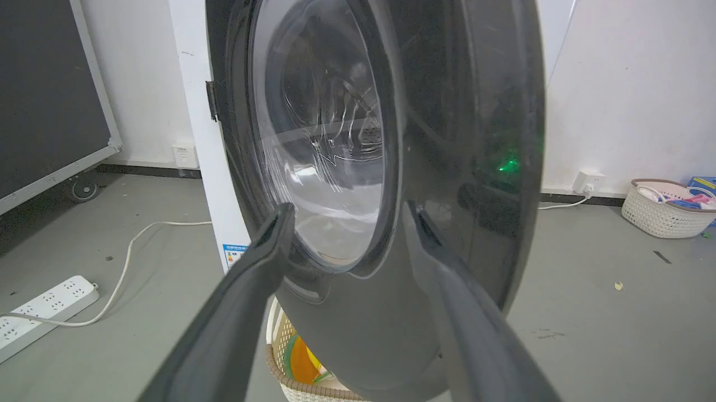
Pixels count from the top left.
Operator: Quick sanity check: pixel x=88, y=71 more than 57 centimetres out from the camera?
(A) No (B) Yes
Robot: (B)
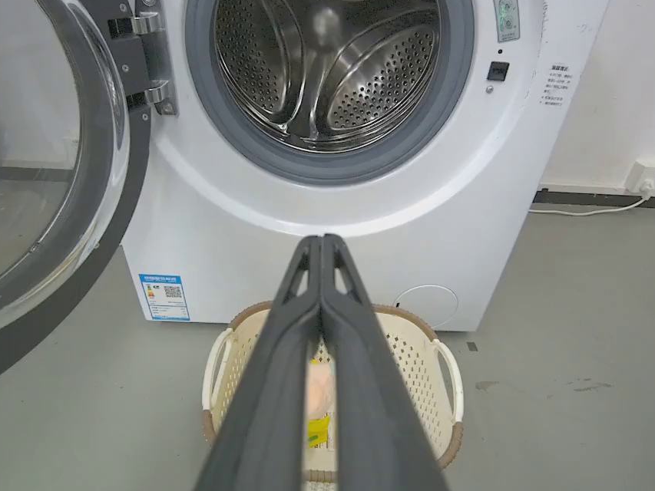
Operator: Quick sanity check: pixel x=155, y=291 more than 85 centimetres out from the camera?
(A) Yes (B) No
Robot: (B)
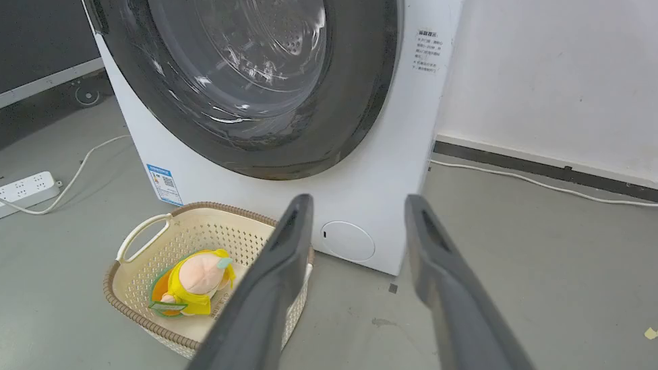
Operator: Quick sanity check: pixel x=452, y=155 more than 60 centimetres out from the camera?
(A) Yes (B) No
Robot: (A)
